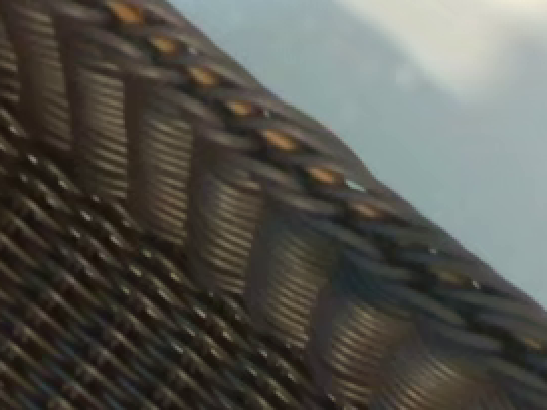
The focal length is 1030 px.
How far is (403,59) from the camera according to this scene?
0.337 metres

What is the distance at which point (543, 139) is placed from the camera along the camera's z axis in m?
0.333

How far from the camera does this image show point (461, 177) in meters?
0.328

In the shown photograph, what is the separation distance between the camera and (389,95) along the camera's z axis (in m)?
0.334

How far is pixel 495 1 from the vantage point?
13.47 inches

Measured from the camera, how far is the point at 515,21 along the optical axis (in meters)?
0.341
